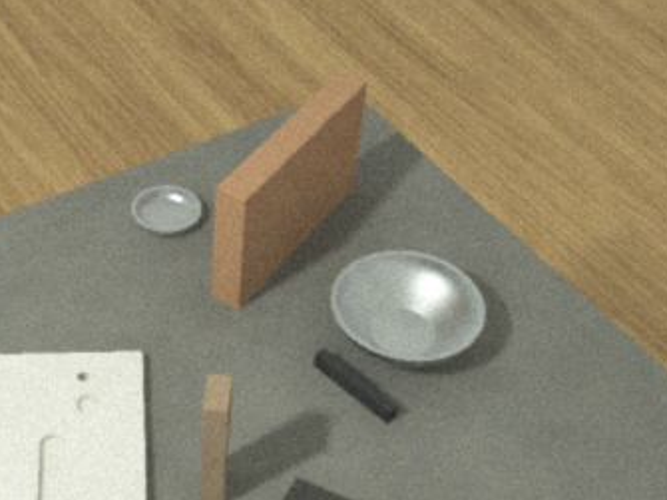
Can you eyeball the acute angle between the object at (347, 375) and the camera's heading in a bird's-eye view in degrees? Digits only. 51
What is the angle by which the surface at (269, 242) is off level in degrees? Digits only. 90
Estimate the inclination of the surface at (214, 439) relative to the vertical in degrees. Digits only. 0
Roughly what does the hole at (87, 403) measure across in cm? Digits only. 1.6
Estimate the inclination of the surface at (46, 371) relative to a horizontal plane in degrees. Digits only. 0
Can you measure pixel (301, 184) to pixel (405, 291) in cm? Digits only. 10.9
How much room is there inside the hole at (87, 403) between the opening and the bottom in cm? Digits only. 0.4
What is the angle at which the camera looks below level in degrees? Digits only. 43
